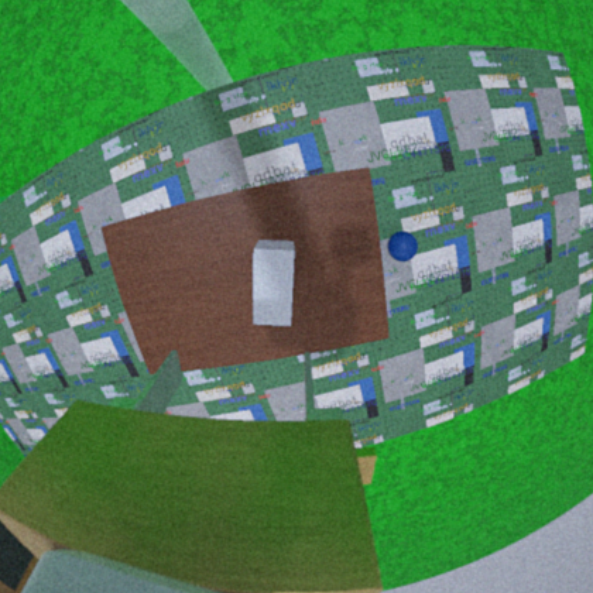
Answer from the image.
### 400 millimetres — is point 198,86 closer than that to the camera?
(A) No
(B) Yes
A

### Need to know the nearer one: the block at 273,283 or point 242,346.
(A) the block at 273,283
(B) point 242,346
A

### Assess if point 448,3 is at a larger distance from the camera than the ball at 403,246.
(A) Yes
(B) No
A

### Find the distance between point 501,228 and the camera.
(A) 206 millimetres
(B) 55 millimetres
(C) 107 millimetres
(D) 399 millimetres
D

